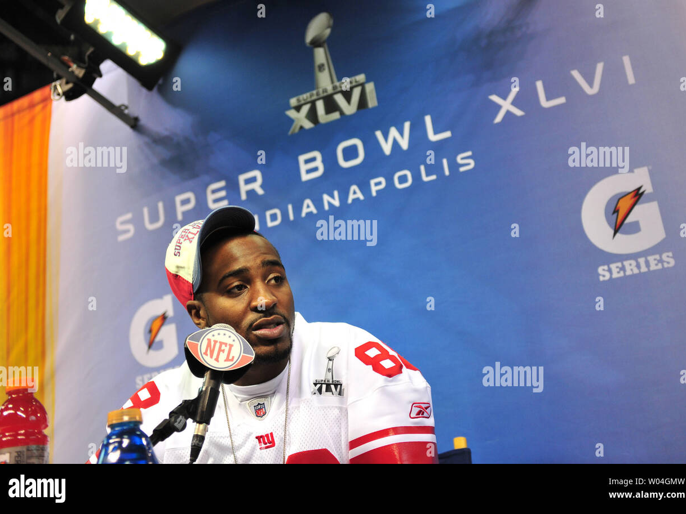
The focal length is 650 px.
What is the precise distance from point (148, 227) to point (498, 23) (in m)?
1.75

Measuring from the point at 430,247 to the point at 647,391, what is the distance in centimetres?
90

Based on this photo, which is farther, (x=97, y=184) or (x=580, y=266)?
(x=97, y=184)

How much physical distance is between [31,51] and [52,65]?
0.12 m

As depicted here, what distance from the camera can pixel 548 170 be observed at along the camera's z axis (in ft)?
7.88

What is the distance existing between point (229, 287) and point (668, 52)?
5.93 feet

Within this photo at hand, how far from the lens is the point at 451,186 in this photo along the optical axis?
2.50 m

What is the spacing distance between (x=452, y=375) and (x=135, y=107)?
2.00 m

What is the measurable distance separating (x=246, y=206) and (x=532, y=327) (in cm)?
129

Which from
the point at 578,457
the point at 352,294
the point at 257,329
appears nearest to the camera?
the point at 257,329

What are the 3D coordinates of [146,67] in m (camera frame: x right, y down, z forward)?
(-0.94, -0.91, 3.12)

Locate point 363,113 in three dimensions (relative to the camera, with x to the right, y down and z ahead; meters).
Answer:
(0.09, -0.60, 2.69)

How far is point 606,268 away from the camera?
229cm

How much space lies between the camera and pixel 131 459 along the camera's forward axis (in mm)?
1041

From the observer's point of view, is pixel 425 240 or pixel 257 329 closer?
pixel 257 329

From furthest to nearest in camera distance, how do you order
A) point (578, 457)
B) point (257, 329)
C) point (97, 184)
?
point (97, 184)
point (578, 457)
point (257, 329)

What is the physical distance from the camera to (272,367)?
5.47ft

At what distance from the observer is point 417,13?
271 centimetres

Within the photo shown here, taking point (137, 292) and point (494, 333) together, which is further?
point (137, 292)

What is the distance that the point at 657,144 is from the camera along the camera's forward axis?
229 cm

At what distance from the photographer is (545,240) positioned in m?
2.37

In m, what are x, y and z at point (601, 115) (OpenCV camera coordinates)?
(0.95, -0.52, 2.37)

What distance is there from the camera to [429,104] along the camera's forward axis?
2.58 m
